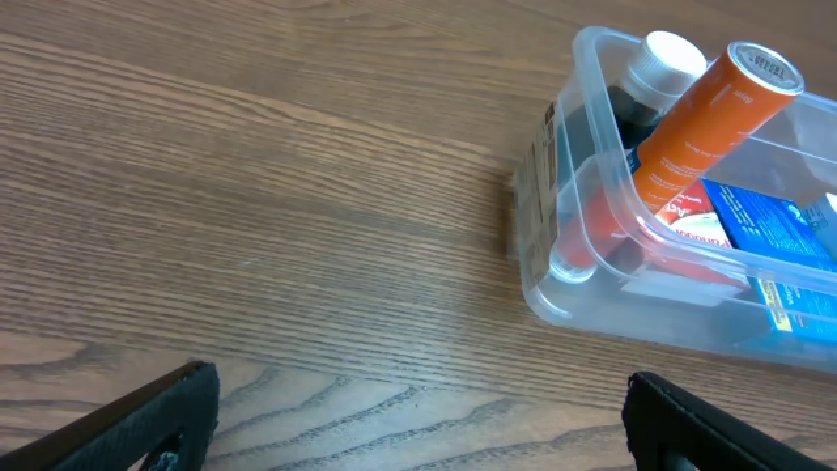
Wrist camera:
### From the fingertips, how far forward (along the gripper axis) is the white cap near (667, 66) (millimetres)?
124 millimetres

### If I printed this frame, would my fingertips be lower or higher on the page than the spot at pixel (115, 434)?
higher

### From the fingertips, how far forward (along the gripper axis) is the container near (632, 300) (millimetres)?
89 millimetres

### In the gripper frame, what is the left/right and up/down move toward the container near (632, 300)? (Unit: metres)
0.097 metres to the right and 0.038 metres down

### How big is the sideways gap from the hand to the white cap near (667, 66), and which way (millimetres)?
106 millimetres to the right

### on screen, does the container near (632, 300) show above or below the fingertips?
above

